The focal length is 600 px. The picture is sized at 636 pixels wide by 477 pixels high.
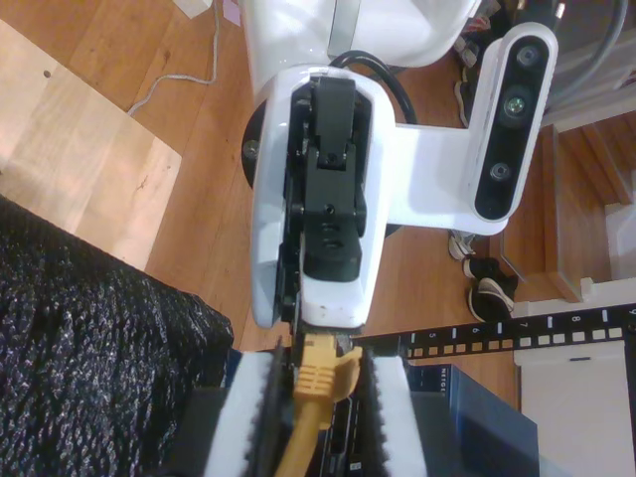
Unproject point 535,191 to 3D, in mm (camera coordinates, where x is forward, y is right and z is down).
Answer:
(3412, 1177, -253)

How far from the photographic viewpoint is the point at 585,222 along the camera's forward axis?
3.61 m

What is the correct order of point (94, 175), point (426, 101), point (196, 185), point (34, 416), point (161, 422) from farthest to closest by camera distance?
point (426, 101) > point (196, 185) > point (94, 175) > point (161, 422) > point (34, 416)

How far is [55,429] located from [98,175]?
282 mm

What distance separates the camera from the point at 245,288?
6.230 ft

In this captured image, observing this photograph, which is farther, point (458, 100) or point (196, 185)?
point (458, 100)

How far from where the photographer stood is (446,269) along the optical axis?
2996 millimetres

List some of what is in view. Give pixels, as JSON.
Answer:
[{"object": "yellow boot", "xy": [324, 373]}, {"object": "cable", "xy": [298, 447]}]

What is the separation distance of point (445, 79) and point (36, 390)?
10.145 feet

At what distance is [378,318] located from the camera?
2.44m

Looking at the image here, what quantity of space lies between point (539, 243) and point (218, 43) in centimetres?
204.8

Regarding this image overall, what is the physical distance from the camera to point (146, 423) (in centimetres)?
53.9

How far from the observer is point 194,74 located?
1.89 meters

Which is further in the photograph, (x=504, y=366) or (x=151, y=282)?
(x=504, y=366)

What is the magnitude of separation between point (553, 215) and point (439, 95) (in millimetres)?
884

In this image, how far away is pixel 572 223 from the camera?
341.1 cm

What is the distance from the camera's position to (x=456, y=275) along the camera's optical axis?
3077 millimetres

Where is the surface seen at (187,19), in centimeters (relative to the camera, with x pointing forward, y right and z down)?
(191.2, -43.2, -68.1)
